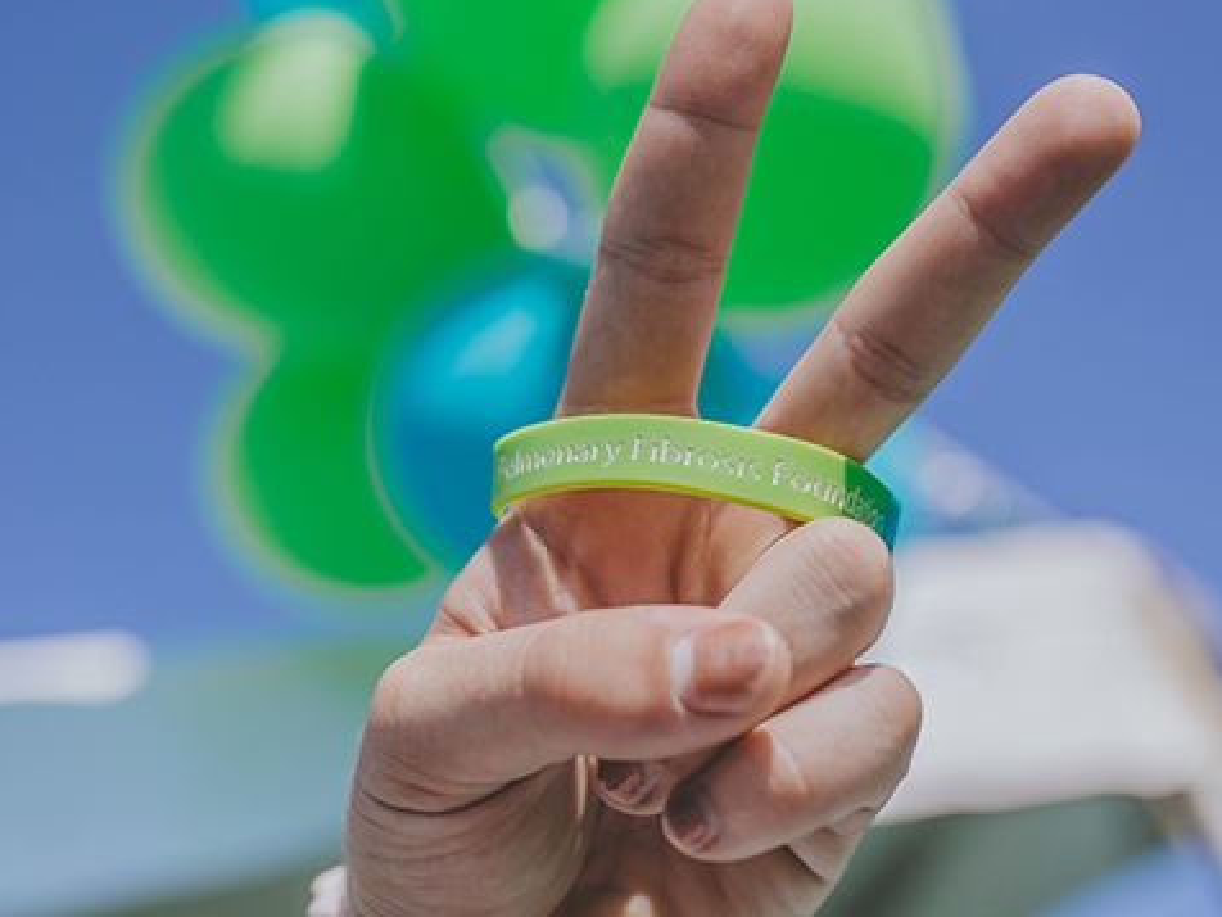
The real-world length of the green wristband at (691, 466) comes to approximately 6.8 cm.
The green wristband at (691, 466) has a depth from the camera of 22.8 cm.
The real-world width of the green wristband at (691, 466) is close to 1.2 cm.
